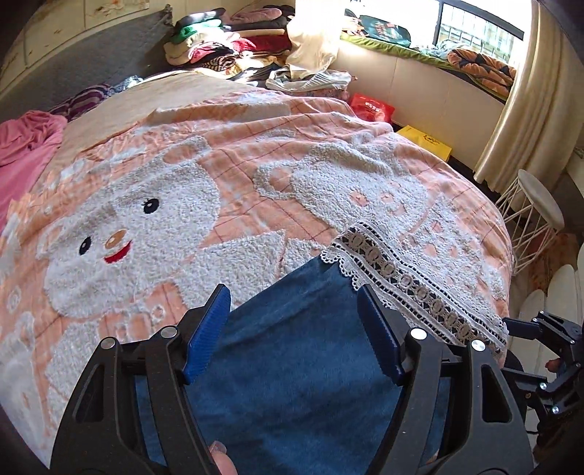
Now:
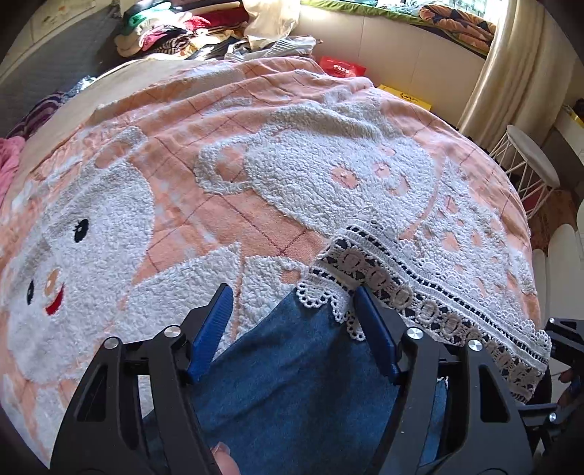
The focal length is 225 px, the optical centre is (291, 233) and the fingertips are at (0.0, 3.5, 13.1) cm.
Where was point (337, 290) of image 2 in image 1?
[345, 256]
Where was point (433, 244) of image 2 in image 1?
[416, 250]
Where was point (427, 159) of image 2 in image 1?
[424, 193]
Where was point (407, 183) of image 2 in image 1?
[404, 208]
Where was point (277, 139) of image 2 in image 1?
[315, 167]
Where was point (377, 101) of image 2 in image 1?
[392, 145]
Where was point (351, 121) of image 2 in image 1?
[369, 160]
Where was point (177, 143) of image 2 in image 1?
[239, 157]
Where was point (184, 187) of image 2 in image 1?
[244, 190]
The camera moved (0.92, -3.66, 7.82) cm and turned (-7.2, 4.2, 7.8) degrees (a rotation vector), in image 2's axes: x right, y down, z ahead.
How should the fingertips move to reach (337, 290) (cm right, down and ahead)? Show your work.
Same point in image 1: (345, 256)
Lens distortion: small
With the camera's turn undone = (345, 256) rotated by (7.2, -4.2, -7.8) degrees = (328, 221)
Parallax in y = 221 - 290 = -69 px
Pixels from centre = 221 - 233 = -12 px
Depth = (focal length · move down - pixels from centre · move ahead) / parallax = (225 · (-3.66) - (-12) · 7.82) / (-69) = (-823.5 - (-93.84)) / (-69) = -729.66 / (-69) = 10.6 cm
Right of the camera = (x - centre x) · depth / focal length = (337 - 291) · 10.6 / 225 = 2.2 cm
Down from the camera = (y - centre y) · depth / focal length = (290 - 233) · 10.6 / 225 = 2.7 cm
From the fingertips = (right, down, depth) - fingertips = (2.2, 2.7, 10.6) - (0.0, 3.5, 13.1) = (2.2, -0.8, -2.5) cm
Between the fingers? maybe
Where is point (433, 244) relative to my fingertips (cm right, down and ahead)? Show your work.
Same point in image 1: (416, 250)
Lens distortion: large, but it has little effect on this depth
With the camera's turn undone = (416, 250) rotated by (7.2, -4.2, -7.8) degrees = (395, 206)
Parallax in x = 395 - 433 = -38 px
Pixels from centre = 395 - 291 = 104 px
Depth = (focal length · move right - pixels from centre · move ahead) / parallax = (225 · 0.92 - 104 · 7.82) / (-38) = (207 - 813.28) / (-38) = -606.28 / (-38) = 16.0 cm
Right of the camera ≈ 11.8 cm
Down from the camera ≈ 1.0 cm
From the fingertips = (right, down, depth) - fingertips = (11.8, 1.0, 16.0) - (0.0, 3.5, 13.1) = (11.8, -2.5, 2.9) cm
Between the fingers? no
